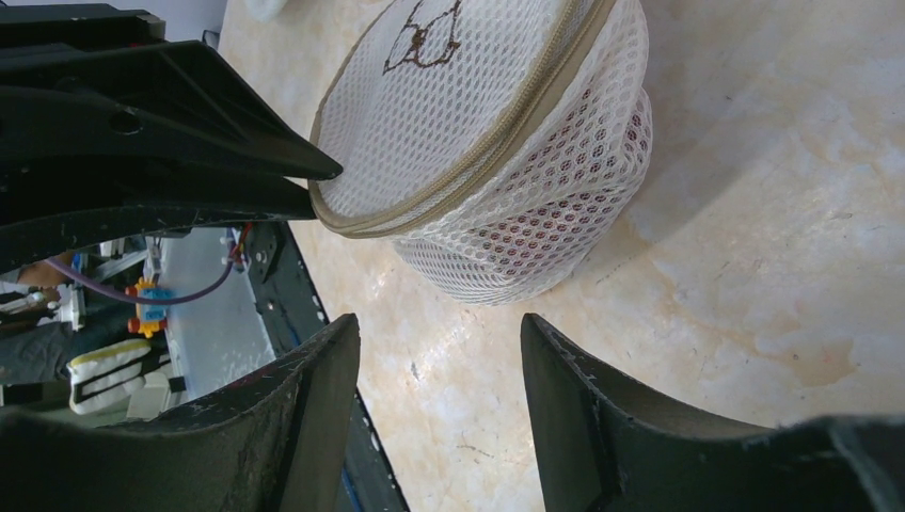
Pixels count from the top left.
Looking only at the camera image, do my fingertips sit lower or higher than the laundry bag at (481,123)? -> The fingertips are lower in the camera image.
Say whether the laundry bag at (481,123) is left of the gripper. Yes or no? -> No.
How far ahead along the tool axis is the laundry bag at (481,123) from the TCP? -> The forward offset of the laundry bag at (481,123) from the gripper's fingertips along the gripper's axis is 0.045 m.
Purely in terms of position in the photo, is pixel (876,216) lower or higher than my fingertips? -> In the photo, pixel (876,216) appears higher than the fingertips.
